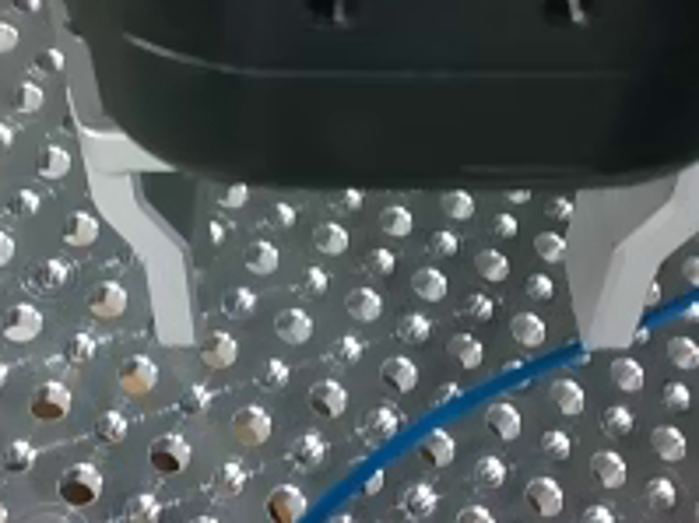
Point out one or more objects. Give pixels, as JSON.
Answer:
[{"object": "cable", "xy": [475, 391]}]

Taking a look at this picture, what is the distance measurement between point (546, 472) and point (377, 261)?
6.6cm

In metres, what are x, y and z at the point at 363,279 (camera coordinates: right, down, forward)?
(0.004, 0.004, 0.269)

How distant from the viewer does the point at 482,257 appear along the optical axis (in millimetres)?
284

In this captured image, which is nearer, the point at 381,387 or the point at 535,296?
the point at 381,387

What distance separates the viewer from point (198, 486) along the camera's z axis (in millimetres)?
230

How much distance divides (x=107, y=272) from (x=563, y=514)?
0.122m

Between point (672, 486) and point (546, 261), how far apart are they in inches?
2.58

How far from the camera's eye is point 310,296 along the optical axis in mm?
262

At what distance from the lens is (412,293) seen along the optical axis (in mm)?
271

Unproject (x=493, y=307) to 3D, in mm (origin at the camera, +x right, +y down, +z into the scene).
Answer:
(37, 12, 277)

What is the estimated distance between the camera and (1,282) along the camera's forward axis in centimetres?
23.9

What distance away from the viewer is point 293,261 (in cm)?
26.5

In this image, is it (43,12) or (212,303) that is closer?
(212,303)

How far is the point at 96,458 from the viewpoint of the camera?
0.226m

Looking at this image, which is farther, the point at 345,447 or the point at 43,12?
the point at 43,12

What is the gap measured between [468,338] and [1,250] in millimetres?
115

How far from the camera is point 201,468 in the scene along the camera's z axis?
232mm
